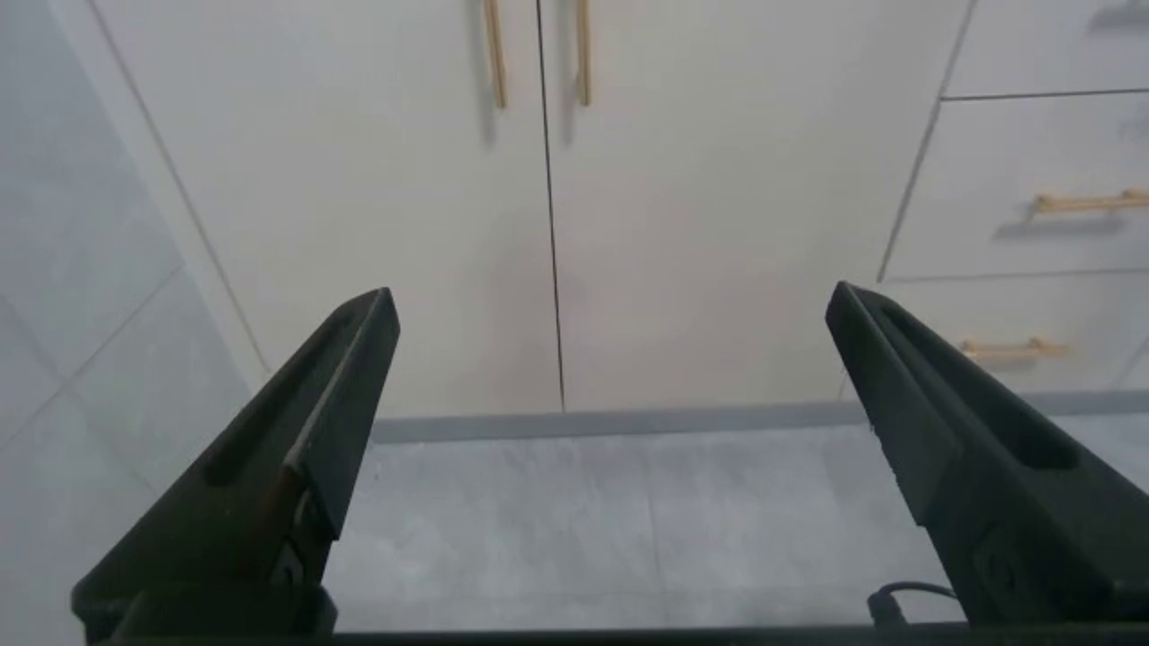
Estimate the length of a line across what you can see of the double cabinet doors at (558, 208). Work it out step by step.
Actual span ≈ 81.0 cm
Edges: (192, 208), (896, 208)
Apparent span = 896 − 192 = 704 px
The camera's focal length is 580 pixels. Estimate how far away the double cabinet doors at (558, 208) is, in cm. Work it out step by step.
Depth = focal length × actual span ÷ apparent span = 580 × 81.0 ÷ 704 = 66.7 cm
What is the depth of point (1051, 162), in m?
0.66
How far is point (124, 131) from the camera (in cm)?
58.5
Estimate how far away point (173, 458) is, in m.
0.65
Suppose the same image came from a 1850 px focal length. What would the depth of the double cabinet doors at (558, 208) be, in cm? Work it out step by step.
Depth = focal length × actual span ÷ apparent span = 1850 × 81.0 ÷ 704 = 212.9 cm
